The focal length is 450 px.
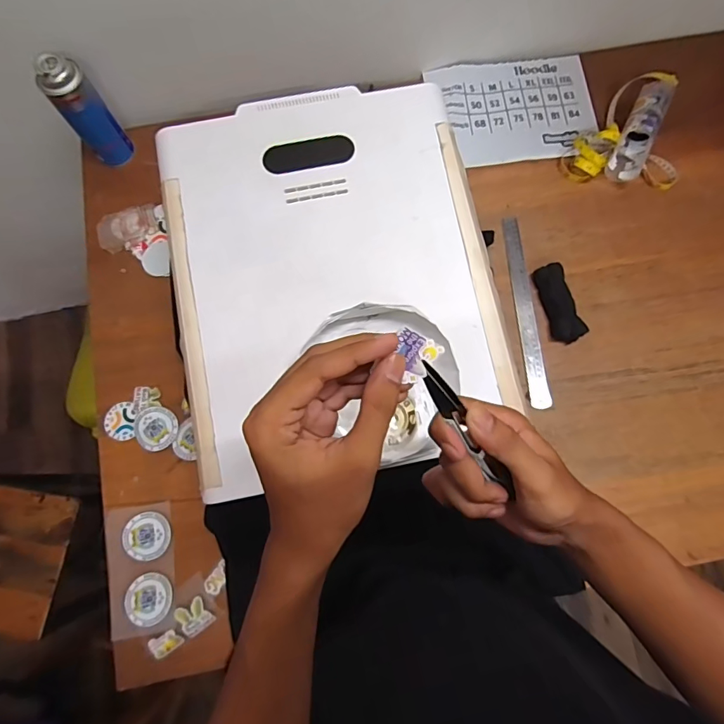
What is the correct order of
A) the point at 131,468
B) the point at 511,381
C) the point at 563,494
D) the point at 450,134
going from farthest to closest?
the point at 131,468
the point at 450,134
the point at 511,381
the point at 563,494

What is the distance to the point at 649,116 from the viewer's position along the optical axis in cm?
76.3

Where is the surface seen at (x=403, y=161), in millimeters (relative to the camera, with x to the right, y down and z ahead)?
(56, -268, 607)

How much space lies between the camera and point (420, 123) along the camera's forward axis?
62.0 cm

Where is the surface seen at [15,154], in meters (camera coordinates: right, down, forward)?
(-1.199, -0.718, 1.570)

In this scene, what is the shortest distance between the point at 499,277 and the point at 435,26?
0.793 metres

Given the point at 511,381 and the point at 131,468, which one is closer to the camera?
the point at 511,381

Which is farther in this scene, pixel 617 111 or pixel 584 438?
pixel 617 111

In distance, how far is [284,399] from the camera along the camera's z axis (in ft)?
0.805

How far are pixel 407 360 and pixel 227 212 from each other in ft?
1.407

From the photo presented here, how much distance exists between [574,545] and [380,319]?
0.324 metres

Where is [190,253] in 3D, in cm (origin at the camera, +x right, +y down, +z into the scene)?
(-22.0, -14.0, 58.2)

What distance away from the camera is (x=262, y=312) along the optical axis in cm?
57.7

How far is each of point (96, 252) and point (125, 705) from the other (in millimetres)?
1067

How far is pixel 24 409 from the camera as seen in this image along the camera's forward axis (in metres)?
1.539

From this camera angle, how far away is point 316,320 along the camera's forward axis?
22.67 inches

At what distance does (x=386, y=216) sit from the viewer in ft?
1.949

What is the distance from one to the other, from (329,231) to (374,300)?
0.356ft

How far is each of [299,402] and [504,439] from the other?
127mm

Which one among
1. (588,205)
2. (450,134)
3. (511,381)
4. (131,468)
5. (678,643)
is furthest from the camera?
(588,205)

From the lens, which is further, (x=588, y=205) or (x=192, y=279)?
(x=588, y=205)

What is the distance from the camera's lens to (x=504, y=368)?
56.2 cm

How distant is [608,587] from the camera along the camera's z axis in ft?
1.087
